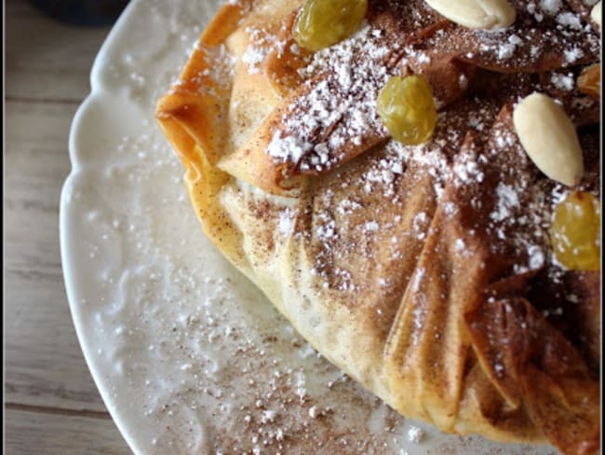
[request] Compute the real length of the whole blanched almond at (549, 138). (in cm) Roughly is fine. Answer in JSON.
[reply] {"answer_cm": 2}
[request] Looking at the picture, what's the actual width of the golden raisin at (577, 231)? (in cm) Roughly is fine. Answer in JSON.
[reply] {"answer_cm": 1}
[request] Give me the width of the whole blanched almond at (549, 138), please. (in cm) Roughly is fine. Answer in JSON.
[reply] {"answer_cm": 1}
